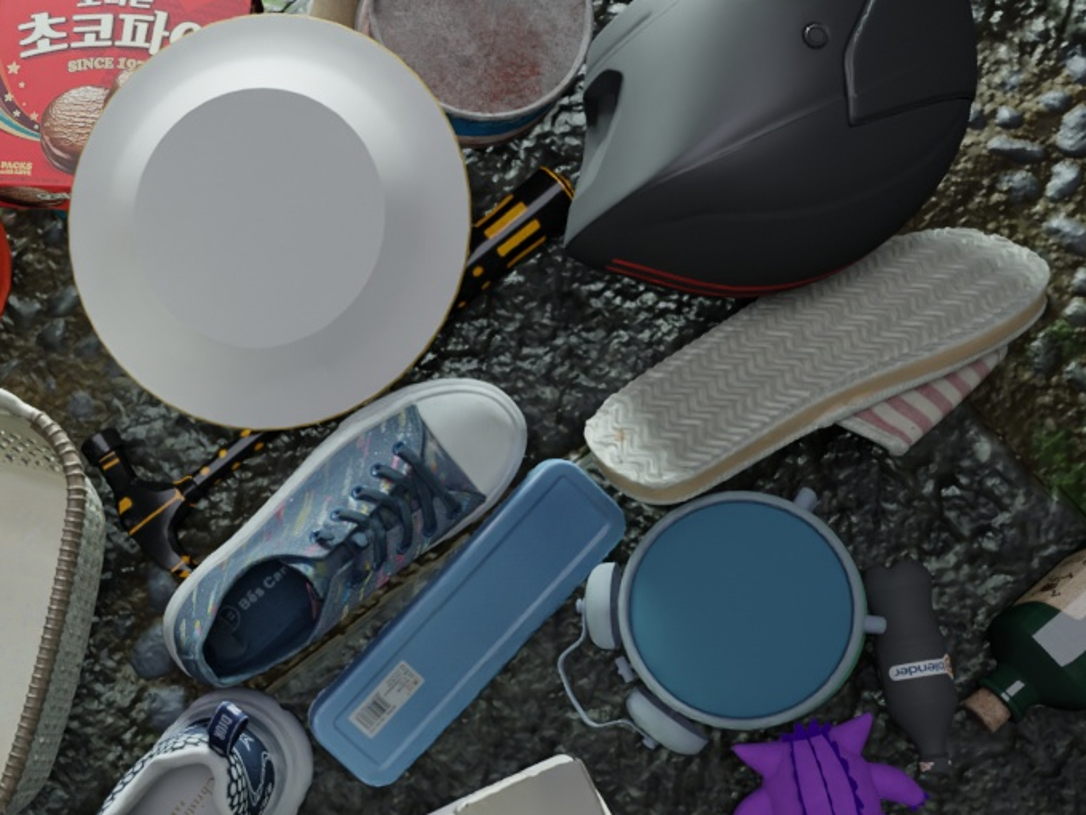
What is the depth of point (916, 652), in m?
0.75
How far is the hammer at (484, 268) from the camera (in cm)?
83.7
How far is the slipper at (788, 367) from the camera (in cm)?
77.4
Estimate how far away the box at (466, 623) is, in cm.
81.2
